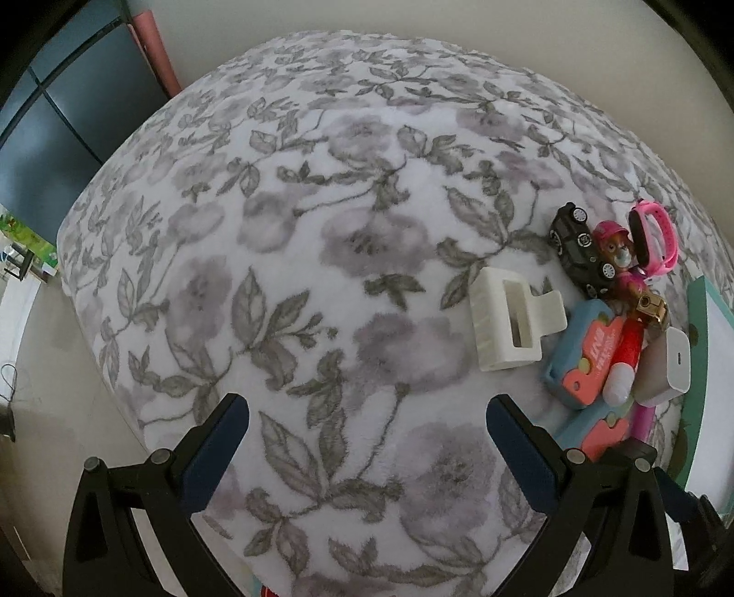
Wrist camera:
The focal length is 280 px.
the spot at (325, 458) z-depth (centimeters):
14.2
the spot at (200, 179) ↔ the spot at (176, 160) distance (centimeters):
8.4
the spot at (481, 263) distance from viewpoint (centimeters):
17.2
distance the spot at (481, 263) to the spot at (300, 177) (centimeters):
15.6
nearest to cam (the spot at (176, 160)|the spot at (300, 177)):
spot at (300, 177)
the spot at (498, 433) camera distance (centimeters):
9.5
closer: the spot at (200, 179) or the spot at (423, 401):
spot at (423, 401)
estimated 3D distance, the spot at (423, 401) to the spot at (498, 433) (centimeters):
5.7
